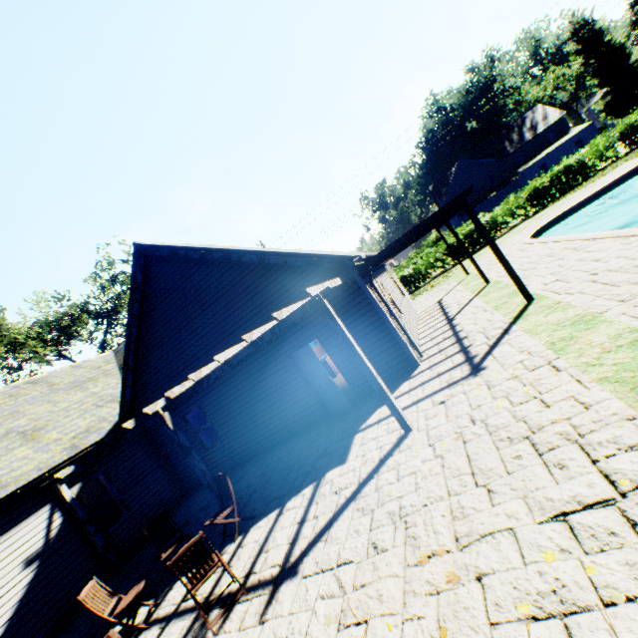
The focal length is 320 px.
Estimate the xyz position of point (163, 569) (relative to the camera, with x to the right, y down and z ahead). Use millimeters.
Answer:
(-3457, 5591, 7113)

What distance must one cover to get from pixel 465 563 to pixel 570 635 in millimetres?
945

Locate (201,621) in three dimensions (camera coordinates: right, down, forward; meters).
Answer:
(-1.70, 4.39, 4.63)

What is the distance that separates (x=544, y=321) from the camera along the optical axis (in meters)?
6.46

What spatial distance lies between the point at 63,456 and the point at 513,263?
55.8 feet

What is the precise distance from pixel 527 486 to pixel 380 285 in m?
8.87

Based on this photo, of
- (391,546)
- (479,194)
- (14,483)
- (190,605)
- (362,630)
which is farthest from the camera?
(479,194)

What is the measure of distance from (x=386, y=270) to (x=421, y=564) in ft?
44.6

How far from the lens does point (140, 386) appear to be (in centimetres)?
1174

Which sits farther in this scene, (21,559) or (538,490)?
(21,559)

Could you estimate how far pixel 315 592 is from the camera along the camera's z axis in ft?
12.4

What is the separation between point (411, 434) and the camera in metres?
5.73

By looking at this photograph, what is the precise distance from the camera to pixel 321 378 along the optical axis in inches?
363

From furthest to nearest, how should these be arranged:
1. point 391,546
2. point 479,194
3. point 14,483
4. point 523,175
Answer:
point 479,194
point 523,175
point 14,483
point 391,546

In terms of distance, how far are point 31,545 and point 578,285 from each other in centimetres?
1460

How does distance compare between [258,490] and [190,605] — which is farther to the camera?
[258,490]

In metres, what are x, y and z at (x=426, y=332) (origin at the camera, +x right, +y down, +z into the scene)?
(3.89, 0.49, 11.57)

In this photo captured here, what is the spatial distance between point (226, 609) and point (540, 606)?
4067 mm

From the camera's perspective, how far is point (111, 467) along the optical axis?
10.5m

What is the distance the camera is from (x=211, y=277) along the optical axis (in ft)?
32.8

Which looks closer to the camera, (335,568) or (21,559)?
(335,568)

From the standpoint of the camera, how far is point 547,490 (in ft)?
10.2

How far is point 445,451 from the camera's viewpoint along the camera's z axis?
468cm
